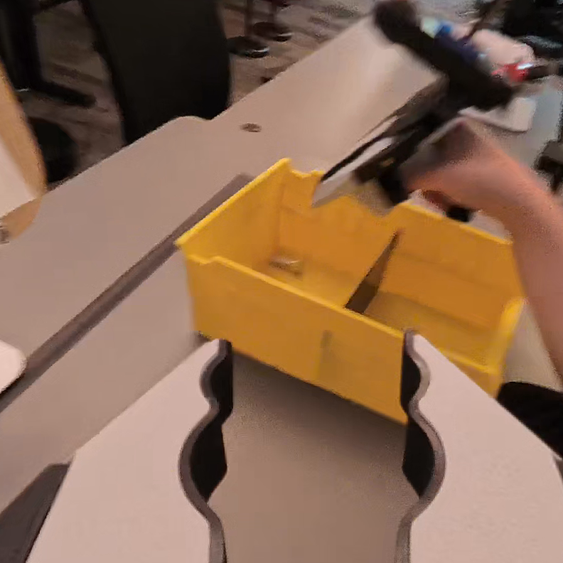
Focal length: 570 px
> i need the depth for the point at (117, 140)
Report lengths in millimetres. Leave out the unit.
2468
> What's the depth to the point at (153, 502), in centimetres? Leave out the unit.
8
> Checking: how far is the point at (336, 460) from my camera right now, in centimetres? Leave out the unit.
46
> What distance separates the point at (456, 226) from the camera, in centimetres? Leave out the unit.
60
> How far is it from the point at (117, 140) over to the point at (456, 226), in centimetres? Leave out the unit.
209
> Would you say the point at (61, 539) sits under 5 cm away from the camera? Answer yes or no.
no
